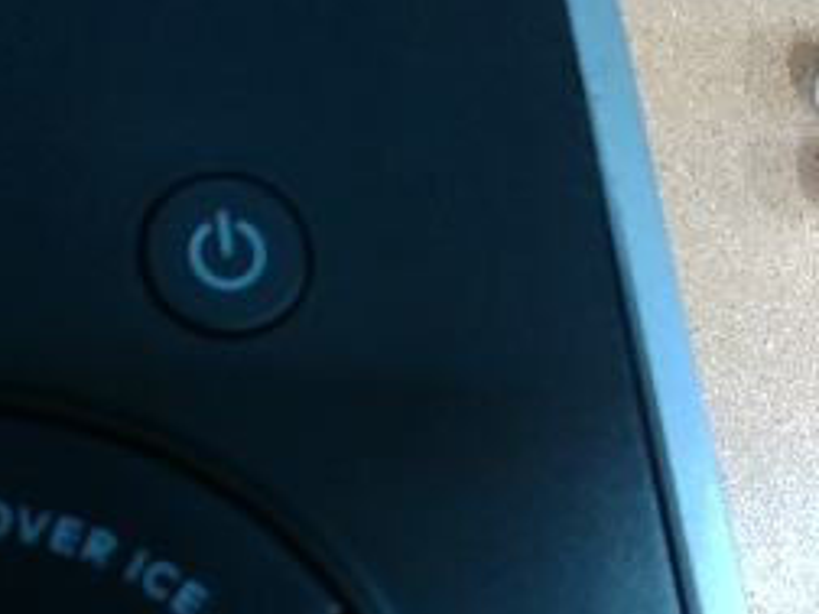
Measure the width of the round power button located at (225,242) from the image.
approx. 1.2 cm

